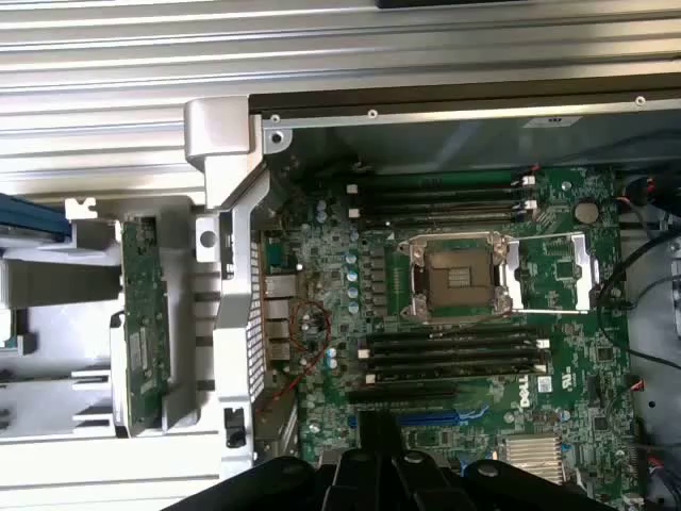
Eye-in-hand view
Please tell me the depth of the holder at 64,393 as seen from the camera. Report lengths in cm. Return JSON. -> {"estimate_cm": 36.7}
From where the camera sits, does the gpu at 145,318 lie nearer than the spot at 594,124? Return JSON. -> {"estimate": false}
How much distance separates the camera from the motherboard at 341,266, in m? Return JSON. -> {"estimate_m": 0.360}
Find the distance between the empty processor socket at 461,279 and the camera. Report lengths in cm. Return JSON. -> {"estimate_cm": 35.7}
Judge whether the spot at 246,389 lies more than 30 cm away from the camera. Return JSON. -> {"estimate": false}
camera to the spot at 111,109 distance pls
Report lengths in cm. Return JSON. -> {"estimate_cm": 38.9}
